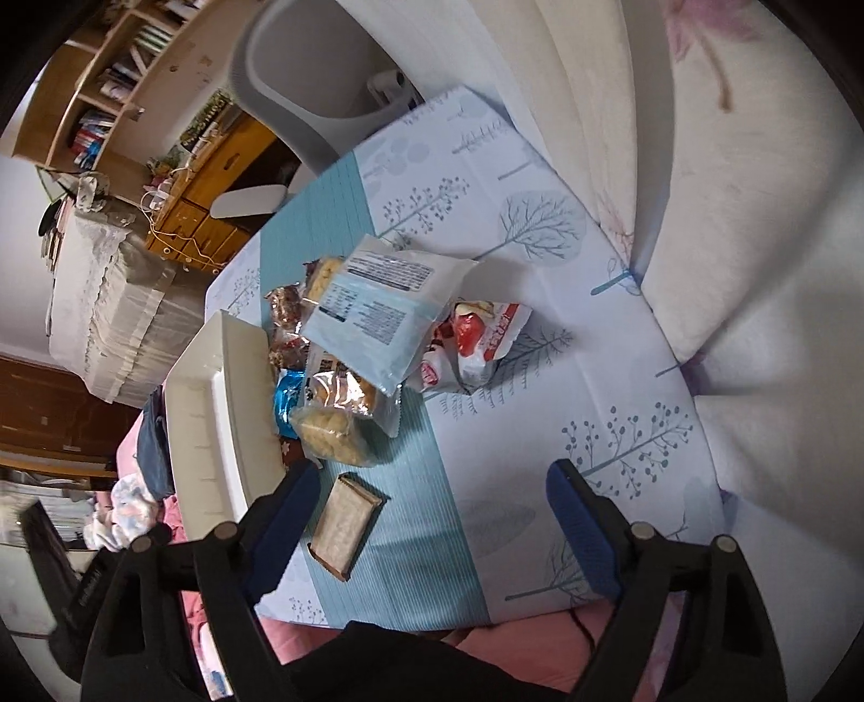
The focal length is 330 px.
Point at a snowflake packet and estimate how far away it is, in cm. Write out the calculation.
Position in the image: (379, 310)
Opposite edges: (348, 367), (416, 250)
Span in the image = √((416 − 348)² + (367 − 250)²) = 135 px
Real span ≈ 11.6 cm
Depth = focal length × real span ÷ span in the image = 330 × 11.6 ÷ 135 = 28.4 cm
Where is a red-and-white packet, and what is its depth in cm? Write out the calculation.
Position in the image: (487, 330)
Opposite edges: (452, 320), (507, 352)
Span in the image = √((507 − 452)² + (352 − 320)²) = 64 px
Real span ≈ 4.8 cm
Depth = focal length × real span ÷ span in the image = 330 × 4.8 ÷ 64 = 24.8 cm
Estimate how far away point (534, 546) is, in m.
0.24
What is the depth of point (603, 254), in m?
0.25
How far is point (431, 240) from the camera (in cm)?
33.2
